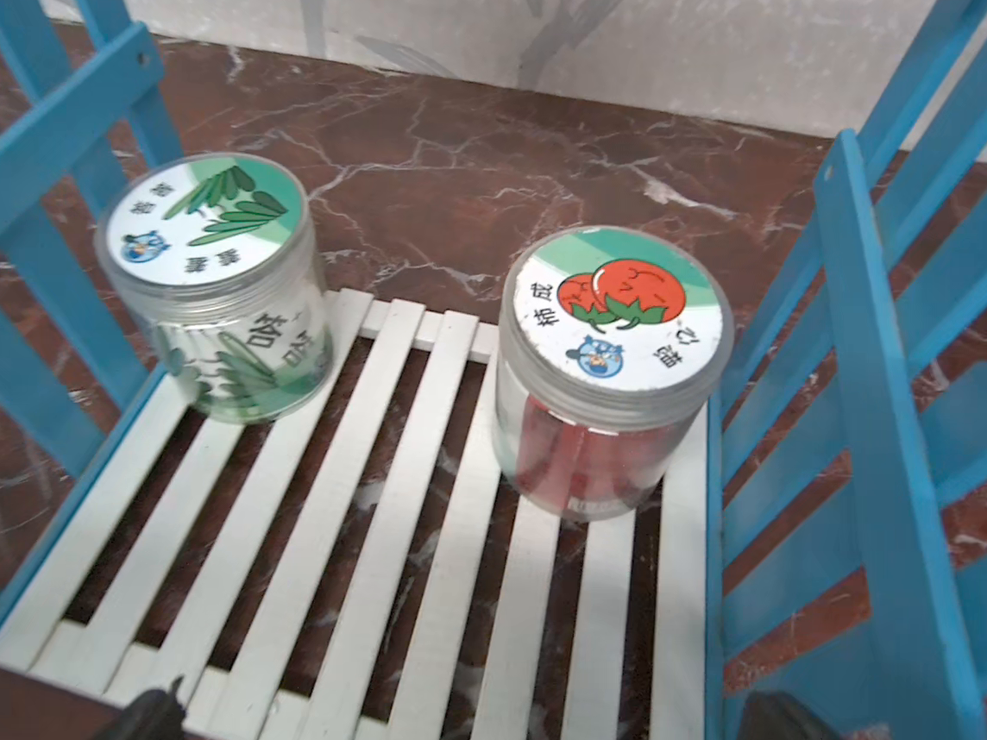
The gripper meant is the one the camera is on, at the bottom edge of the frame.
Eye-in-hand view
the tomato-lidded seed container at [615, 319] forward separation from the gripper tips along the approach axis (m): 0.13
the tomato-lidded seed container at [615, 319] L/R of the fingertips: right
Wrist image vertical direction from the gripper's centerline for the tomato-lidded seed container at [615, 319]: up
